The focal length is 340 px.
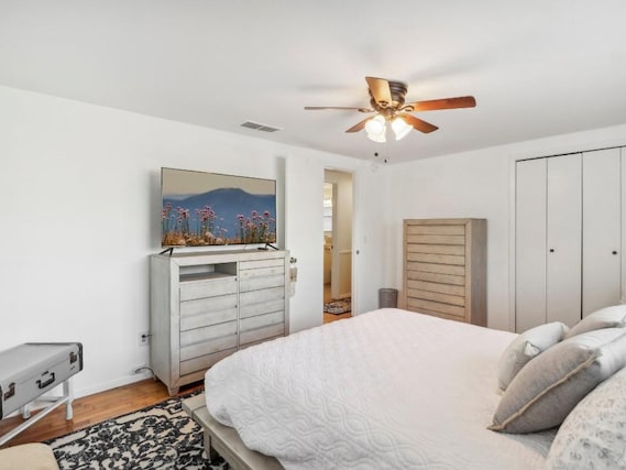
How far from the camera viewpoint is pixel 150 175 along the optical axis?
302 centimetres

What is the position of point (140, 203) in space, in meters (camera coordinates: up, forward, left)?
(0.27, 2.97, 1.48)

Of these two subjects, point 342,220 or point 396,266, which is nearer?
point 396,266

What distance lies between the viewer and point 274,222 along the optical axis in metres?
3.69

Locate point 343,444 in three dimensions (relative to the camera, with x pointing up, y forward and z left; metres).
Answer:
(-0.77, 1.25, -0.11)

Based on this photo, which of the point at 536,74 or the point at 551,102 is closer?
the point at 536,74

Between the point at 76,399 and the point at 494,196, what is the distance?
4.54 metres

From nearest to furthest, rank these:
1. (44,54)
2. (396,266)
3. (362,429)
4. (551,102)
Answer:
1. (362,429)
2. (44,54)
3. (551,102)
4. (396,266)

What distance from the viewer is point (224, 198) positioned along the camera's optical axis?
130 inches

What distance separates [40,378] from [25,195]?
1260mm

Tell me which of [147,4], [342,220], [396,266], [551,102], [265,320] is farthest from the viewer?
[342,220]

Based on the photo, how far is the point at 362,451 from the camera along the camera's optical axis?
1.19m

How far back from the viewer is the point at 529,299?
3.75 metres

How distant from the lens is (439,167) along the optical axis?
177 inches

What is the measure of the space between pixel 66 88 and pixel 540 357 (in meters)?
3.17

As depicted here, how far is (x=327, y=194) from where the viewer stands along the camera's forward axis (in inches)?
297

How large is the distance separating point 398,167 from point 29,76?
412cm

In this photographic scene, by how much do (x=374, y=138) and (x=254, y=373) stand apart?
1.64m

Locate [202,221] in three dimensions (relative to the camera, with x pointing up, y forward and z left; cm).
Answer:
(12, 317, 101)

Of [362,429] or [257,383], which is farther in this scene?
[257,383]

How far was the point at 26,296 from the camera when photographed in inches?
97.6

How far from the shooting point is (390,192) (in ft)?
16.7

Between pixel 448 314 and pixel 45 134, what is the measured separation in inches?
162
